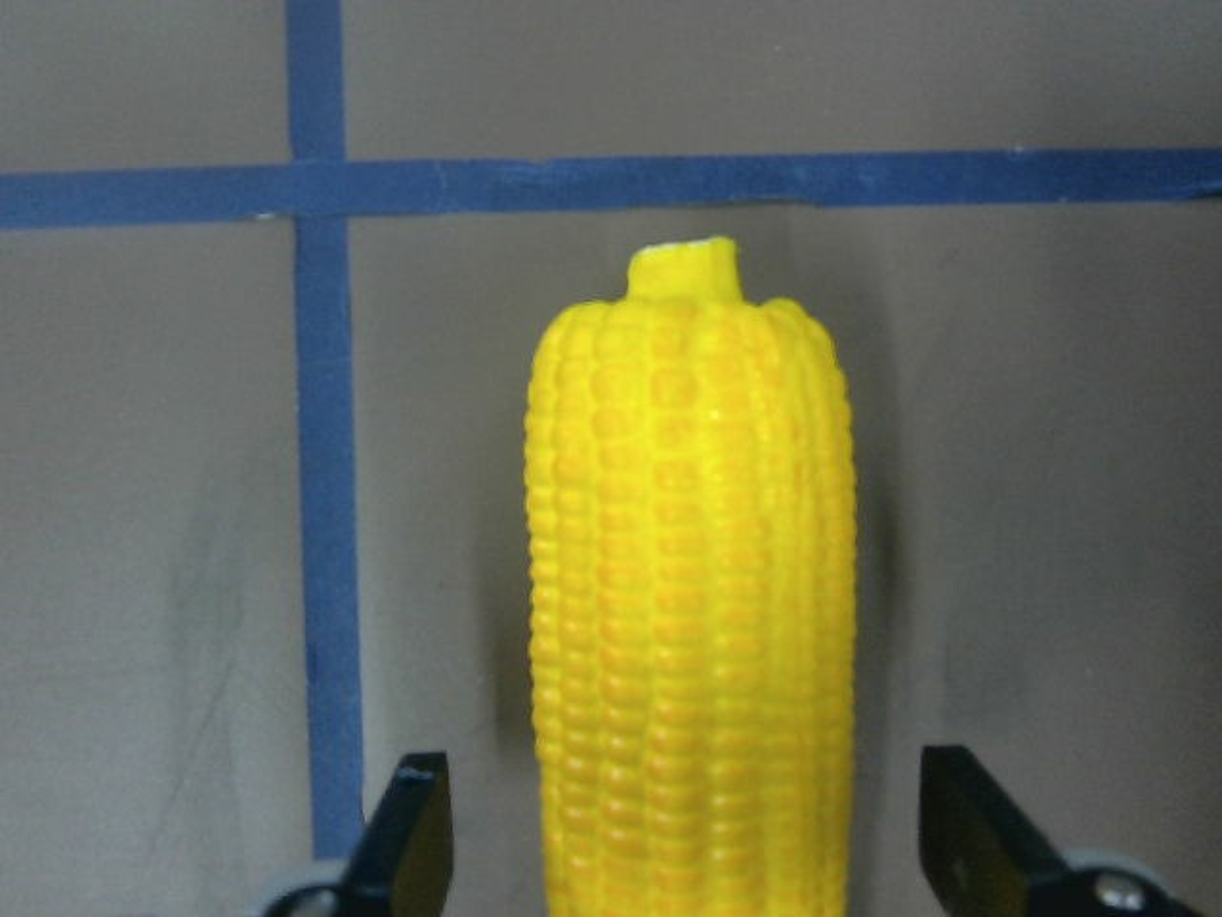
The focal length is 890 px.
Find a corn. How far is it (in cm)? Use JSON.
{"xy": [690, 447], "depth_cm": 12.2}
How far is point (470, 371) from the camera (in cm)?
16.3
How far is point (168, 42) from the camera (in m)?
0.160
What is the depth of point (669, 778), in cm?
12.3
